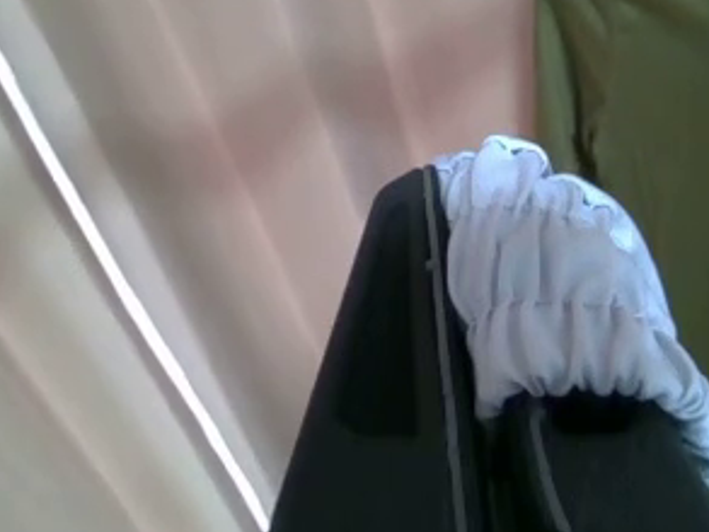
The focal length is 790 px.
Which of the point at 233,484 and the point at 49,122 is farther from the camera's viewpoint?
the point at 233,484

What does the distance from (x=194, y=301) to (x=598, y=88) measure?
360 mm

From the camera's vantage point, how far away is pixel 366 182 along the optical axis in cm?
63.4

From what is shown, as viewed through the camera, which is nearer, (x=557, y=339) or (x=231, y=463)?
(x=557, y=339)

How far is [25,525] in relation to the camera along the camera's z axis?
0.731m

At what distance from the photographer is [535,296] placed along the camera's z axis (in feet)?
0.272

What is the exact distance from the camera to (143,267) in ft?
1.976

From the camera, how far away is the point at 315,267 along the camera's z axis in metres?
0.688

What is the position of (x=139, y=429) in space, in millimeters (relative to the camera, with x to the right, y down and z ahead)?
(-188, 143, 707)

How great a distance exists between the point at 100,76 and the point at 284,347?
0.315m

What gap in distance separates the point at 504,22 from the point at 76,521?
1.974ft

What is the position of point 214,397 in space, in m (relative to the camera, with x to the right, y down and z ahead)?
(-0.122, 0.115, 0.703)

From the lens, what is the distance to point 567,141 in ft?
1.597

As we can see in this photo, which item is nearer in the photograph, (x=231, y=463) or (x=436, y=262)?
(x=436, y=262)

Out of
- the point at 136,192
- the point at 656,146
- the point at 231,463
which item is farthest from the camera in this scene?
the point at 231,463

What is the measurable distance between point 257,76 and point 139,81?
0.082 meters

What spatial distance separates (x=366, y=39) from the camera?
0.594 m

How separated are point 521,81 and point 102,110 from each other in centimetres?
32.8

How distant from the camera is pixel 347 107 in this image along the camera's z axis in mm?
595

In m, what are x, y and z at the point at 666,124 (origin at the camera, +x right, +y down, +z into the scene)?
(0.175, -0.079, 0.430)

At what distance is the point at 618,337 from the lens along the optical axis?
7.8 centimetres

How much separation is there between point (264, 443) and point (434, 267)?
0.704m

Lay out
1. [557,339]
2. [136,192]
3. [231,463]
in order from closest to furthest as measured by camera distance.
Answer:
[557,339]
[136,192]
[231,463]
